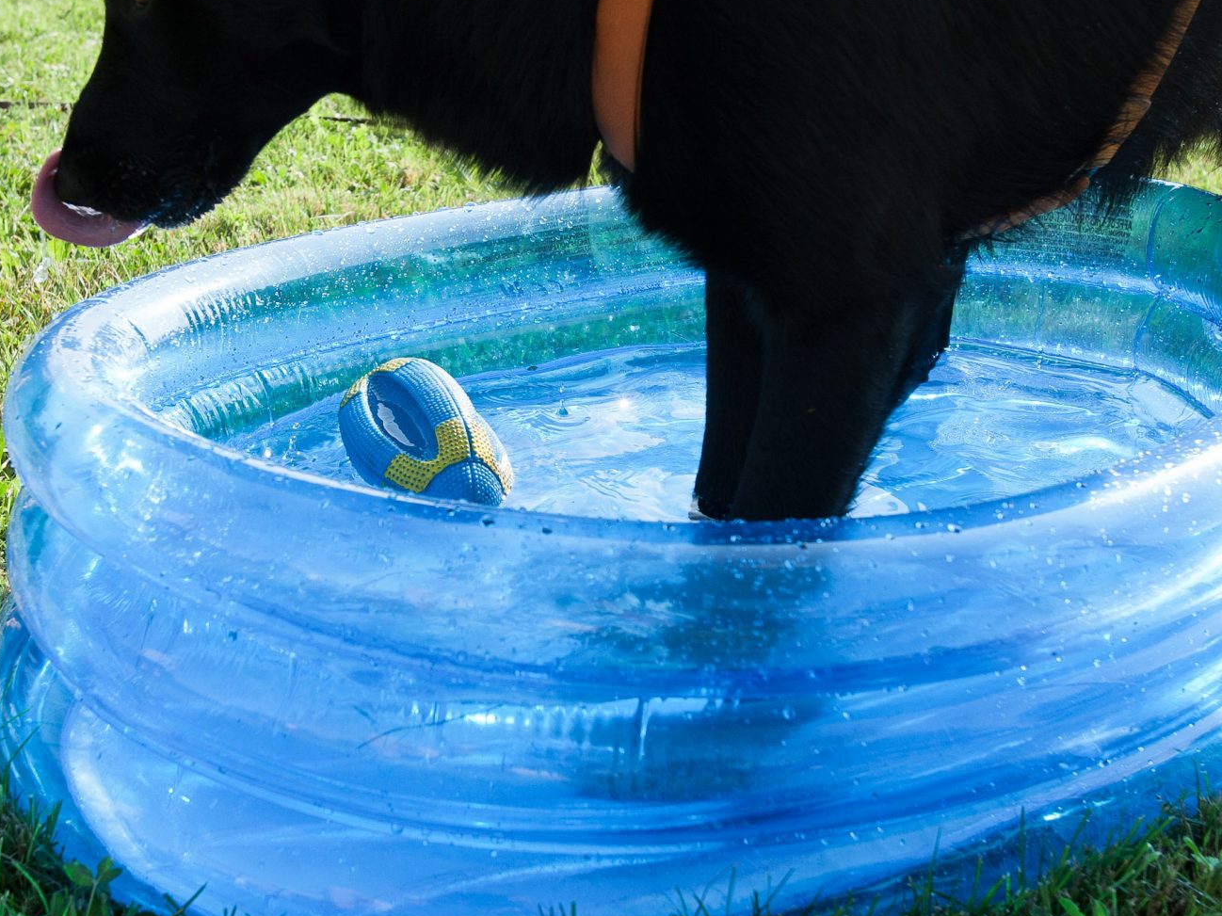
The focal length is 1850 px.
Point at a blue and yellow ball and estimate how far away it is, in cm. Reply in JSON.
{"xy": [422, 436], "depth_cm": 143.3}
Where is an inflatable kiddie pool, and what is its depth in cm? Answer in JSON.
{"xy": [651, 629], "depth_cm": 100.9}
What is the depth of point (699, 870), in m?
1.02
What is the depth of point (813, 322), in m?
1.15
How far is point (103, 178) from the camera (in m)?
1.34
